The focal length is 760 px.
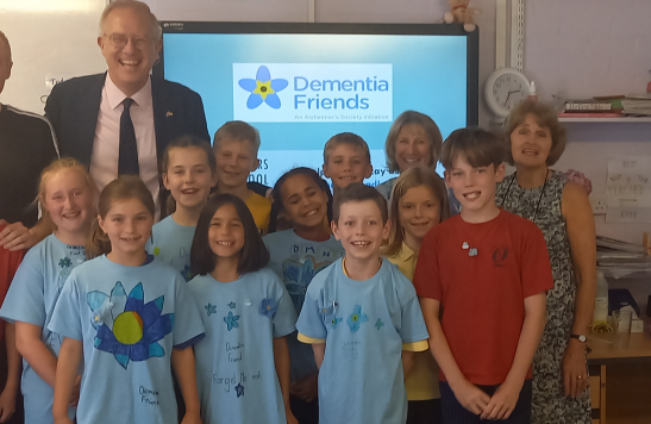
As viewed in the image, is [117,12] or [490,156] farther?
[117,12]

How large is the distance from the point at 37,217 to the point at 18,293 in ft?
1.42

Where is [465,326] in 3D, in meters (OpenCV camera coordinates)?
(0.39, 0.32, 2.07)

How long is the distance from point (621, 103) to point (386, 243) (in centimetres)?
158

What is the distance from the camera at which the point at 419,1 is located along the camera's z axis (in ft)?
11.2

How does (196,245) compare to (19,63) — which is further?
(19,63)

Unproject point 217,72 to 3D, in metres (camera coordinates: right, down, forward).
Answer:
(-0.46, -0.59, 3.27)

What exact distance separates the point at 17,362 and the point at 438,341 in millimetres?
1253

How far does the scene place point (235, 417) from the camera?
2.09m

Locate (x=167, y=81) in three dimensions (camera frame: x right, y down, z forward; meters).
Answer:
(-0.59, -0.49, 2.88)

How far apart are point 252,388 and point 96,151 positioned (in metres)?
1.07

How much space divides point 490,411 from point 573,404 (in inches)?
18.3

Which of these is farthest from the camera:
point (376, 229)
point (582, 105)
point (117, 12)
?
point (582, 105)

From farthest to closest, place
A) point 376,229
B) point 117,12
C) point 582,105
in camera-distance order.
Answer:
point 582,105
point 117,12
point 376,229

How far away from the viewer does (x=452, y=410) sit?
209 centimetres

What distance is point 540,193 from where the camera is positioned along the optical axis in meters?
2.32

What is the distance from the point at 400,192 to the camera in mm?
2337

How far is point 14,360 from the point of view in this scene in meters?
2.29

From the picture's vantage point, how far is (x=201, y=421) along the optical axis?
6.97 feet

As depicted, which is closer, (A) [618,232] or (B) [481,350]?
(B) [481,350]

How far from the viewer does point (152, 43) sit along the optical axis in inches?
102

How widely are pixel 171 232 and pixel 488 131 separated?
983 mm

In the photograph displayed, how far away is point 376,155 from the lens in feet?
10.9
